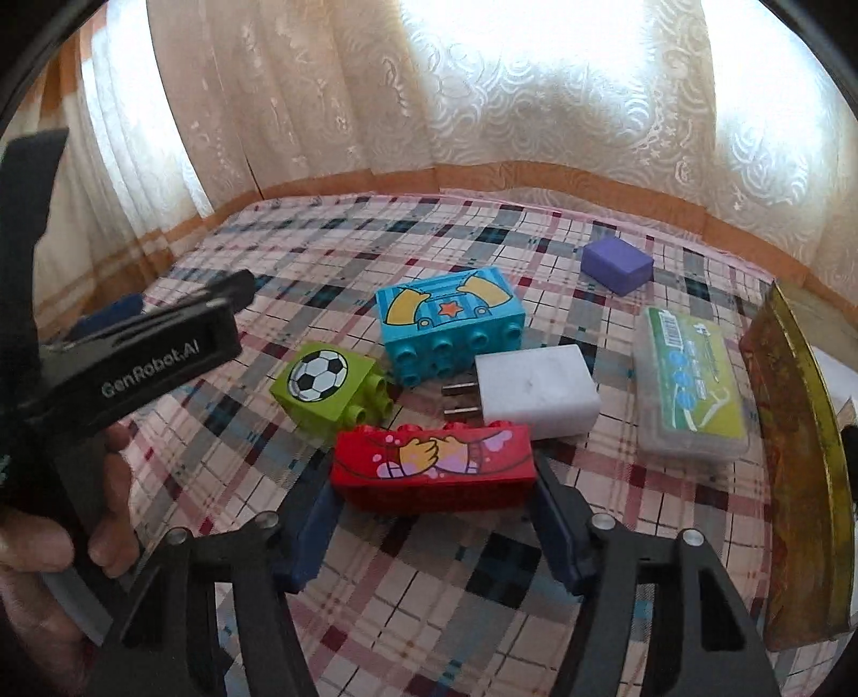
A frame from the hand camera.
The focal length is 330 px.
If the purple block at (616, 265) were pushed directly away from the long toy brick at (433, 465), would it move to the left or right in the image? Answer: Right.
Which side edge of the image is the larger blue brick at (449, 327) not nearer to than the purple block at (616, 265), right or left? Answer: Right.
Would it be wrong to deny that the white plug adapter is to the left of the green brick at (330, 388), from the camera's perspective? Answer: No.
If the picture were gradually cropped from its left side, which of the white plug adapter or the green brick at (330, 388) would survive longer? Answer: The white plug adapter.
